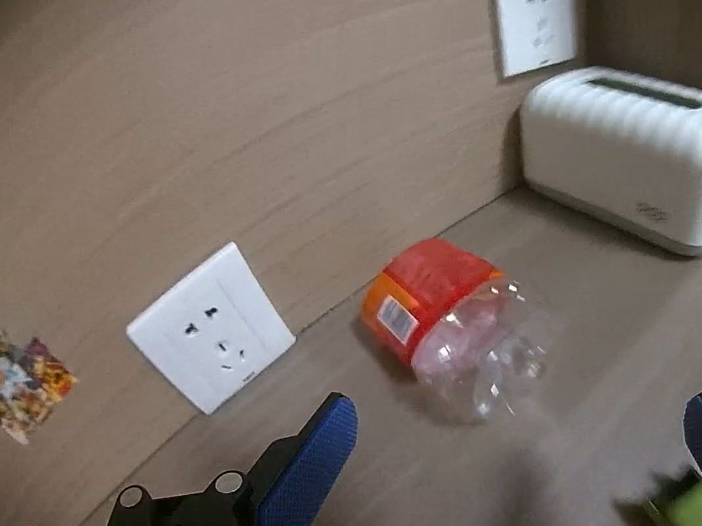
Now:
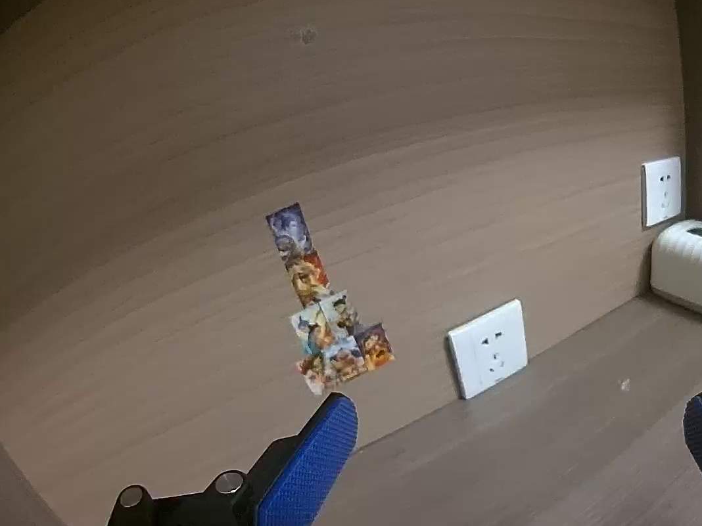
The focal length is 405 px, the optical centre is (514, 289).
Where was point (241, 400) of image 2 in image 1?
out of view
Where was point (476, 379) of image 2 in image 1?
[206, 384]
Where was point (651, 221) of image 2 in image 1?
[514, 68]
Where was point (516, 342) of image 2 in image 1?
[254, 314]
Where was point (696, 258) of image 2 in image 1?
[603, 132]
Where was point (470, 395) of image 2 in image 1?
[209, 409]
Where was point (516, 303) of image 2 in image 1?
[229, 252]
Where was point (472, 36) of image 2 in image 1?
out of view
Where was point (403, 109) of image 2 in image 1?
out of view
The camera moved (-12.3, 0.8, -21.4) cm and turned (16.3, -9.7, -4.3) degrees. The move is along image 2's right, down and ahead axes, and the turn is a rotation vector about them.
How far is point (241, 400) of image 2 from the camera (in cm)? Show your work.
In image 1: out of view, so can't triangulate
Depth by eye ≈ 27.7 cm
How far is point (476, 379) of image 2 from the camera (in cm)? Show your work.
In image 1: (206, 384)
Lens distortion: too large to triangulate
Depth by eye ≈ 41.3 cm
